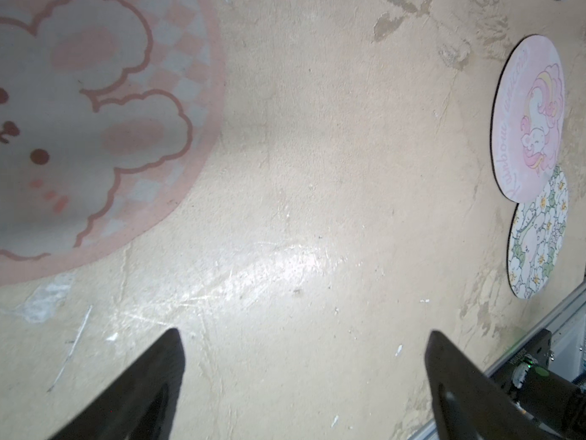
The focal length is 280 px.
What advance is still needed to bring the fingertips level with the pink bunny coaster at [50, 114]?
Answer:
5.6 cm
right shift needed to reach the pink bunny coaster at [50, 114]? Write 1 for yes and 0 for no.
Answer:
0
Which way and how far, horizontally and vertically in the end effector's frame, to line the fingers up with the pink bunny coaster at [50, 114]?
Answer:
11.1 cm left, 6.0 cm up
